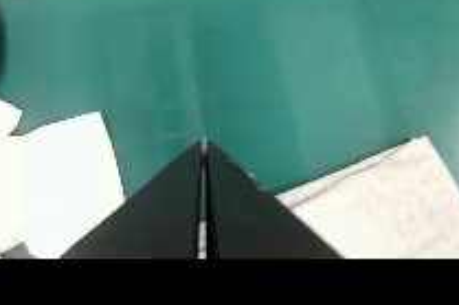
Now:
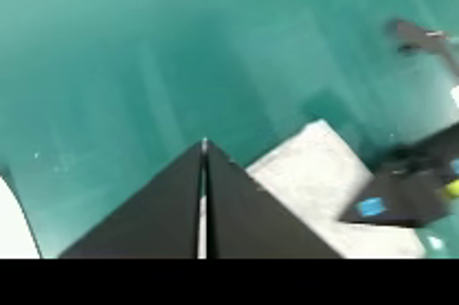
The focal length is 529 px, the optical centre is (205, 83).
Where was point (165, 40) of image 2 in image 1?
[281, 22]
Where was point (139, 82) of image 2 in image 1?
[249, 59]
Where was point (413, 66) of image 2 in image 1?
out of view
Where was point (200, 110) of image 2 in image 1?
[306, 100]
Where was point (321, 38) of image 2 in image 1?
[436, 51]
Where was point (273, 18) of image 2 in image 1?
[391, 21]
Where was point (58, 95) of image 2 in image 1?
[168, 55]
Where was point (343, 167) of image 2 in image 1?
[441, 188]
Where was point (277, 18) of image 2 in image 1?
[395, 22]
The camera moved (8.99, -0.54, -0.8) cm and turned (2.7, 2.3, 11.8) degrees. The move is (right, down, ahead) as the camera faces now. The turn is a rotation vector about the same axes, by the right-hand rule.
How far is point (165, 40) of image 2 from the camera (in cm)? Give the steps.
In image 1: (281, 22)
Lens distortion: small
With the camera's turn undone = (281, 22) rotated by (-2.7, -2.3, -11.8) degrees = (248, 35)
Disparity in x = 248 − 165 = 83 px
Pixels from centre = 248 − 205 = 43 px
Depth = (focal length × move right − pixels from centre × move ahead) / disparity = (529 × 8.99 − 43 × (-0.8)) / 83 = (4755.71 − (-34.4)) / 83 = 4790.11 / 83 = 57.7 cm
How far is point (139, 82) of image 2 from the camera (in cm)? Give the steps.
In image 1: (249, 59)
Lens distortion: small
With the camera's turn undone = (249, 59) rotated by (-2.7, -2.3, -11.8) degrees = (225, 78)
Disparity in x = 225 − 139 = 86 px
Pixels from centre = 225 − 205 = 20 px
Depth = (focal length × move right − pixels from centre × move ahead) / disparity = (529 × 8.99 − 20 × (-0.8)) / 86 = (4755.71 − (-16)) / 86 = 4771.71 / 86 = 55.5 cm
